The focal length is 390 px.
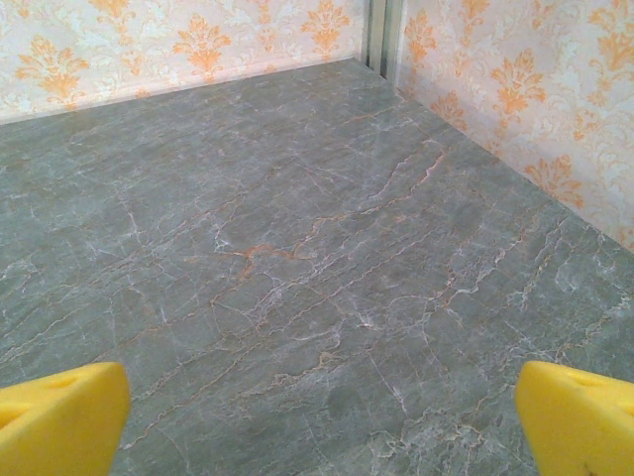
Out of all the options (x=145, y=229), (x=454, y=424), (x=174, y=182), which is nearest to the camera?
(x=454, y=424)

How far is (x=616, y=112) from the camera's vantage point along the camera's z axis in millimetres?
265

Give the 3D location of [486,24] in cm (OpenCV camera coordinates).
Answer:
(14.8, -18.7, 34.1)

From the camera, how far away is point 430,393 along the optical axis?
0.564ft

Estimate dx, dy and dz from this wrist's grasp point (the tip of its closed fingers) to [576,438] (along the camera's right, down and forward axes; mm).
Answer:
(49, 4, -20)

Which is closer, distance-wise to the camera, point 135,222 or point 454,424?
point 454,424

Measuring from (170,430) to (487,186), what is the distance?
0.813 ft

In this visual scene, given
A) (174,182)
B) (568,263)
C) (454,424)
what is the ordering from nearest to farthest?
(454,424) → (568,263) → (174,182)

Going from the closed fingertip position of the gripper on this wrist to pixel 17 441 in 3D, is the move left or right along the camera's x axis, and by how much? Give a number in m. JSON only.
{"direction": "left", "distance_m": 0.049}

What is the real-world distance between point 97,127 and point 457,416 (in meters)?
0.37

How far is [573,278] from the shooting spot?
218mm

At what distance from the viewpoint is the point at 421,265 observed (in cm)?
22.6

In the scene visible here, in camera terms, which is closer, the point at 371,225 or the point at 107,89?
the point at 371,225

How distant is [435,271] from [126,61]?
14.39 inches

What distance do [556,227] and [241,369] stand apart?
0.21 meters

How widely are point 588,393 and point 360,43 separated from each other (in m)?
0.48

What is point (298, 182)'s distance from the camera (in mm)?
286

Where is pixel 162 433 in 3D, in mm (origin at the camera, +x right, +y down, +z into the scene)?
(-66, 83, 161)

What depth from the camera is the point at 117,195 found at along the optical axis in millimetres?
279

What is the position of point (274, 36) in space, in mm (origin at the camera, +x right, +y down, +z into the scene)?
(-52, -222, 431)

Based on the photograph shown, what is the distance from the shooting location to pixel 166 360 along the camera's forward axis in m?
0.18

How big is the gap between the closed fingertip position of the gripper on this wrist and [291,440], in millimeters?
83

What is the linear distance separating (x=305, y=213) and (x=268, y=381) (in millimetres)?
118

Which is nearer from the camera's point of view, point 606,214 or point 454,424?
point 454,424

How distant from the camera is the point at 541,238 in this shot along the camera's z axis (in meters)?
0.24

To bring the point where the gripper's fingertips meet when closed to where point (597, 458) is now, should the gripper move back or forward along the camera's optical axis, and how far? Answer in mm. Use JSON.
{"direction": "back", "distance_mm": 25}

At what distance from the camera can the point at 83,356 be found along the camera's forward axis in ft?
0.61
